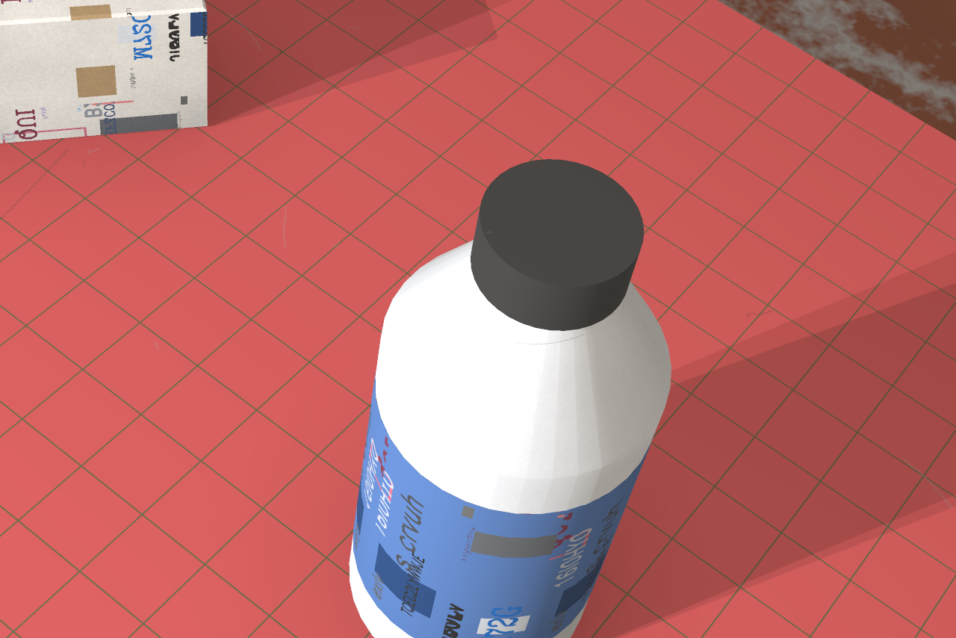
### Which one is closer to the lens, the bottle near [509, 415] or the spot at pixel [302, 255], in this image?
the bottle near [509, 415]

### I need to know if the spot at pixel [601, 129] is closer than 30 inches to the camera.
yep

### Depth to the spot at pixel [137, 338], please. In inches, please.
16.6 inches

### Guess how far the spot at pixel [13, 187] is from the lens. In inches, please.
17.6 inches

### Compare the depth of the spot at pixel [378, 277] and the spot at pixel [376, 578]. Which is farther?
the spot at pixel [378, 277]

### What distance separates the spot at pixel [161, 428] from the camera? In inches, please.
16.0 inches

### how far apart the spot at pixel [378, 277] and the bottle near [509, 415]
In inches, please.
6.0 inches

